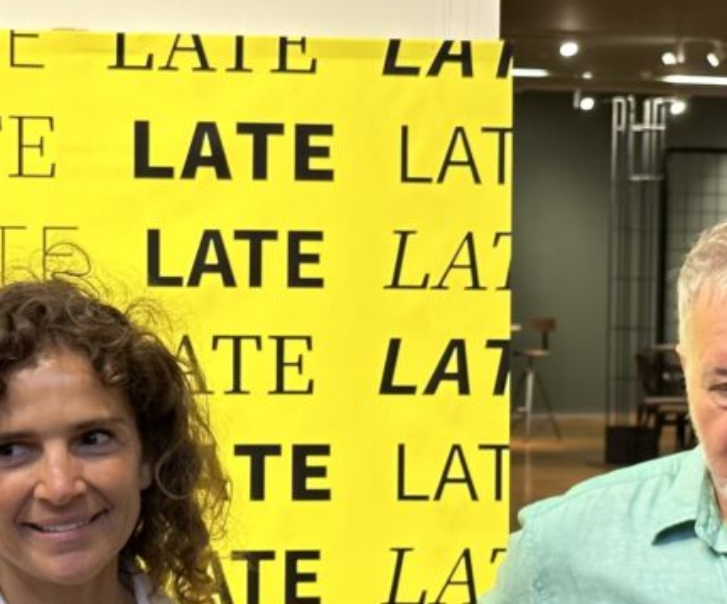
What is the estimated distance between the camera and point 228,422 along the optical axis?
3809 millimetres

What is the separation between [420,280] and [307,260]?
0.22 m

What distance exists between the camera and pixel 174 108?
149 inches

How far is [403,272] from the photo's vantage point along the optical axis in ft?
12.7

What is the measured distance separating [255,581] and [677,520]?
191 centimetres

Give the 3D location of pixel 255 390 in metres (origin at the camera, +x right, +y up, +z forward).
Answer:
(-0.21, -0.17, 3.83)

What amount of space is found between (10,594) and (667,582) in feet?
2.15

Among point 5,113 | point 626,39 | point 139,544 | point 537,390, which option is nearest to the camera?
point 139,544

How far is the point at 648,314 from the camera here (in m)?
17.6

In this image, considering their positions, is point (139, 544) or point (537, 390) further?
point (537, 390)

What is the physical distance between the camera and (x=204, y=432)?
215cm

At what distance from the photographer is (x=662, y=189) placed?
1637 cm

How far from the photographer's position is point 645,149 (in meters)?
14.5

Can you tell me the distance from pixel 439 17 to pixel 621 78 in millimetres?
12584

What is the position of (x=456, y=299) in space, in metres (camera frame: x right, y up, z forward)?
(0.18, 0.00, 3.89)

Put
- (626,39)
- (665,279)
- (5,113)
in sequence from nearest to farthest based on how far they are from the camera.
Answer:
(5,113) → (626,39) → (665,279)

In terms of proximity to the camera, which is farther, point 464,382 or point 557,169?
point 557,169

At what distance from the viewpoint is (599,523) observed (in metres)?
2.10

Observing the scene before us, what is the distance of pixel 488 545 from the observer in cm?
390

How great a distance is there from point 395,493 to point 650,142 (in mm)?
10837

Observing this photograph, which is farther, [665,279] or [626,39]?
[665,279]

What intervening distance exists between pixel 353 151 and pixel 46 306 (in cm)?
199

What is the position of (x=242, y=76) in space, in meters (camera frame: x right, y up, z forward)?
(-0.23, 0.42, 3.82)
